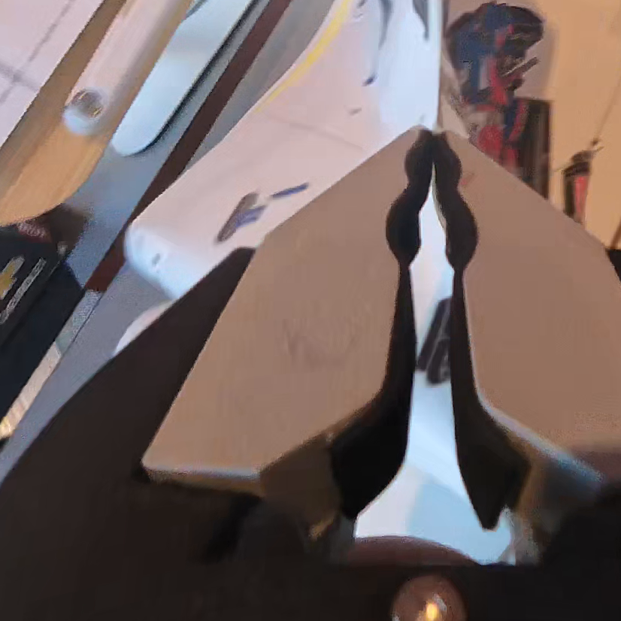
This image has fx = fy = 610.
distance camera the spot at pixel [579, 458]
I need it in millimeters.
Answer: 65 millimeters
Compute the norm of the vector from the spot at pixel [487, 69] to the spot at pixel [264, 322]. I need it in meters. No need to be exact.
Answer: 0.19 meters
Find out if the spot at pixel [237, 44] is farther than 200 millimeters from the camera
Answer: yep
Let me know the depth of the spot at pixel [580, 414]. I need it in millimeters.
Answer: 69 millimeters
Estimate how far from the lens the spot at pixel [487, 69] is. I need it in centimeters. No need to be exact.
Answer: 22 centimeters
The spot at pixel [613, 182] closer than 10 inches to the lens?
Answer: yep
